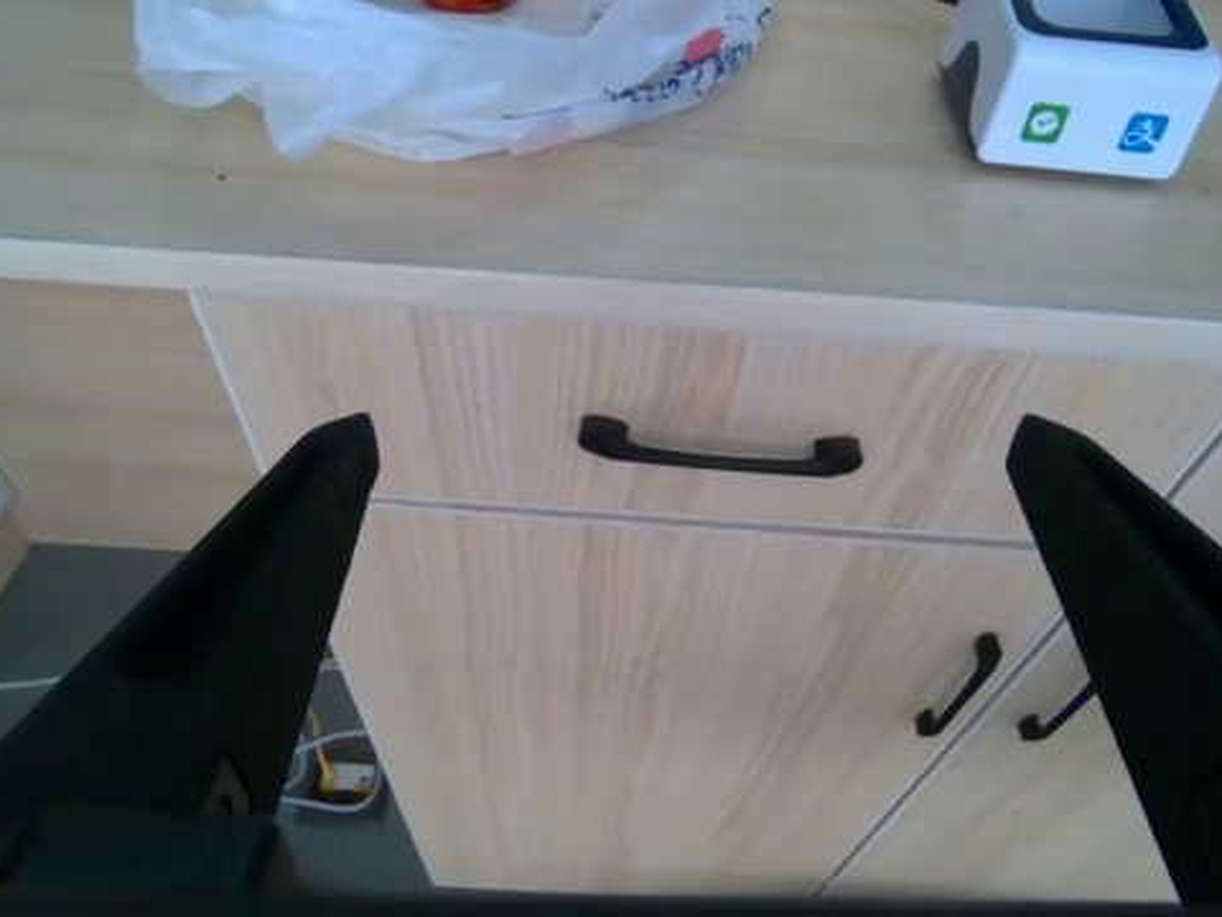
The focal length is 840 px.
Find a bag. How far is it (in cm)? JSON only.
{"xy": [411, 80], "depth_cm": 30.8}
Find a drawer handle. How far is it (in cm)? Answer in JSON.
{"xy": [602, 436], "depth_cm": 39.1}
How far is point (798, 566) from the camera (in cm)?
48.0
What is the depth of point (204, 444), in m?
1.15
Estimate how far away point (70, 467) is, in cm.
118.9
